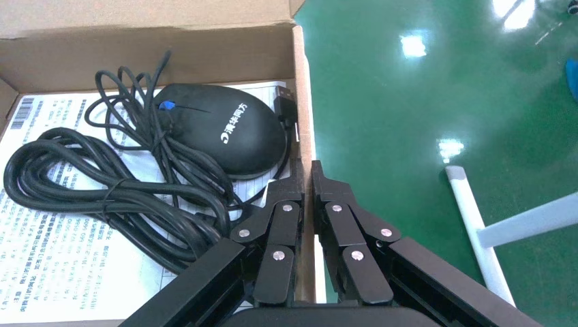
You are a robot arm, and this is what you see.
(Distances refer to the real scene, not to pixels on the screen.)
> Next, the distance between the spot at (360, 248) and the spot at (202, 289). A rough figure will do.
About 0.05 m.
> What's the depth to the spot at (352, 315)? A rough figure will do.
About 0.07 m.
> What's the camera depth reading for the spot at (285, 225)? A rough figure will do.
About 0.10 m.
> Is the spot at (202, 289) less than 0.11 m out from the lens? Reply YES or NO.
YES.
